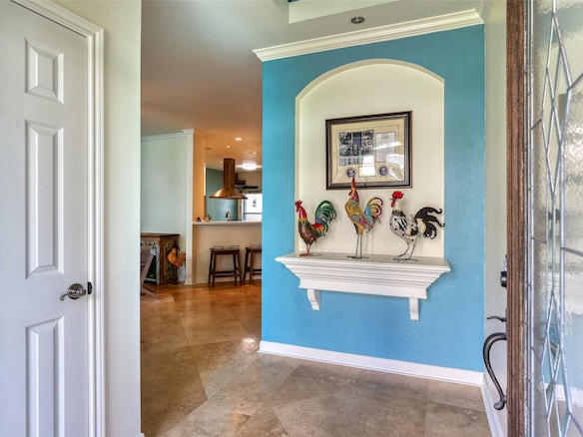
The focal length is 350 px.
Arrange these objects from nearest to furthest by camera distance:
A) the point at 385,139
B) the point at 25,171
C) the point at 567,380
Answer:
the point at 567,380 → the point at 25,171 → the point at 385,139

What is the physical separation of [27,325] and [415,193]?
2599 mm

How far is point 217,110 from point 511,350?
4911 mm

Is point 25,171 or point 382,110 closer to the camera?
point 25,171

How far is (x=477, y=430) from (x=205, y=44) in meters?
3.51

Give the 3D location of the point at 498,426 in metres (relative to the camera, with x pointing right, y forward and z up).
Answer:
(1.15, 1.92, -1.16)

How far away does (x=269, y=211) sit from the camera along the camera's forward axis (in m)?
3.24

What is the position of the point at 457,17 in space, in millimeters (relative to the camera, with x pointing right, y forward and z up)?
(1227, 2546, 1484)

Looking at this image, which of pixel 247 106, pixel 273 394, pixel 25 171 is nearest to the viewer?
pixel 25 171

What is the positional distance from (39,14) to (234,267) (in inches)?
218

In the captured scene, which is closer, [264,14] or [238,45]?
[264,14]

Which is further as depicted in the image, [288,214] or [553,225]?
[288,214]

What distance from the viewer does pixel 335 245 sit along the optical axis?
10.3 ft

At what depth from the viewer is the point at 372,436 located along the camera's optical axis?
202 cm

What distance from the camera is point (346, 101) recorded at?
307 centimetres

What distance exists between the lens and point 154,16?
8.59ft

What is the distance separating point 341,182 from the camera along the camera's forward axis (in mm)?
3061

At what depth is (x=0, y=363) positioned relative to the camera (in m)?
1.29

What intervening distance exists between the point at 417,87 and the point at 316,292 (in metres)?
1.92

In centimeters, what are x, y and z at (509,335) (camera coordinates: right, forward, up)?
(63, 99, -34)

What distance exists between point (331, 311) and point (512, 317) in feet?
7.07

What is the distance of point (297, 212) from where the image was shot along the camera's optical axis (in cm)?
310

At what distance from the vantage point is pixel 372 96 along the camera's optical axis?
2.98m
